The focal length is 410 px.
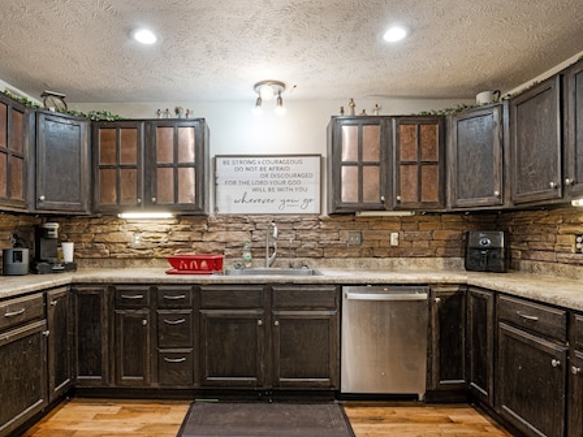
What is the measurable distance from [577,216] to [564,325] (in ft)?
3.83

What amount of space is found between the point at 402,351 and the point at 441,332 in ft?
1.07

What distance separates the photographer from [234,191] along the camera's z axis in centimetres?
377

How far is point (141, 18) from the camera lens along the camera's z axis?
2.38 meters

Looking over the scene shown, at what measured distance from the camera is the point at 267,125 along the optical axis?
383cm

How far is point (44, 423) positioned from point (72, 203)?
1638 millimetres

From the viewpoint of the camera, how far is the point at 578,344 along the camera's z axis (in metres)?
2.11

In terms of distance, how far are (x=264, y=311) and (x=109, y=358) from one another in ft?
4.00

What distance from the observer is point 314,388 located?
303 cm

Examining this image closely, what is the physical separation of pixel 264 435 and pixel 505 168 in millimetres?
2535

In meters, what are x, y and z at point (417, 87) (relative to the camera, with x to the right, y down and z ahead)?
(1.03, -1.08, 3.61)

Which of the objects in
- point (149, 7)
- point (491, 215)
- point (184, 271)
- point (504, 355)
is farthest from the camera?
point (491, 215)

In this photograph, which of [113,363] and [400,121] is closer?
[113,363]

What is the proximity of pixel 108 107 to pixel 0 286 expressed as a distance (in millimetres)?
2019

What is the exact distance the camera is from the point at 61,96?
3.27 meters

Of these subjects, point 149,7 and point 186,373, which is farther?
point 186,373

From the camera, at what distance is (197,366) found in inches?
118

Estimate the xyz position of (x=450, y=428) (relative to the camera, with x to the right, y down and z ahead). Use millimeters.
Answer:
(1034, 1378, 2722)

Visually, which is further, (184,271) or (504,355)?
(184,271)

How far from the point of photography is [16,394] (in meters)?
2.29

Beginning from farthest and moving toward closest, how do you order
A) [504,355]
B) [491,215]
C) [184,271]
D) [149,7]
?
[491,215] → [184,271] → [504,355] → [149,7]

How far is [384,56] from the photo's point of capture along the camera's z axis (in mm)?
2996

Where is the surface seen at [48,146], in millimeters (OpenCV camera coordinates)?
(-1903, -563, 3132)
